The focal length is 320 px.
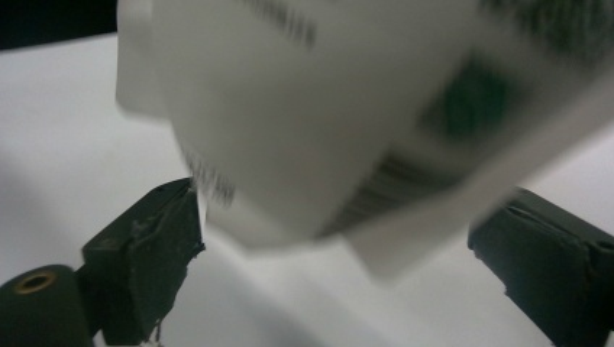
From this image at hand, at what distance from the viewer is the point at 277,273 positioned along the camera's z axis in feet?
0.493

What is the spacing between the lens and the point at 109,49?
320 millimetres

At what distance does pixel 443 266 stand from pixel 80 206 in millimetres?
196

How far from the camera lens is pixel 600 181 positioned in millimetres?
226

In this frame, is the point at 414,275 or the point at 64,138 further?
the point at 64,138

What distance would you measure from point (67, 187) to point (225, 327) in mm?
128

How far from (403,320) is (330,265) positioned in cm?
4.0

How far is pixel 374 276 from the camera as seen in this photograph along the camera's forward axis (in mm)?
153

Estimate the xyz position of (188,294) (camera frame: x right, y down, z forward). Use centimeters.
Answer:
(-5.2, 5.4, 13.9)

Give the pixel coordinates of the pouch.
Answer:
[319,122]

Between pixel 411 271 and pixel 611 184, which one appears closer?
pixel 411 271

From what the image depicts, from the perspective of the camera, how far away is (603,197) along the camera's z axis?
0.212 metres

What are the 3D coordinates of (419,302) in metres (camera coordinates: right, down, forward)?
(0.052, 0.060, 0.145)

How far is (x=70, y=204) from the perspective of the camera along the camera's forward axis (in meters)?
0.171

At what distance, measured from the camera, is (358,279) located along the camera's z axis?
151mm

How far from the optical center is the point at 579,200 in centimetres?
20.9

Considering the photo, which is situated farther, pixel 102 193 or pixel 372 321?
pixel 102 193
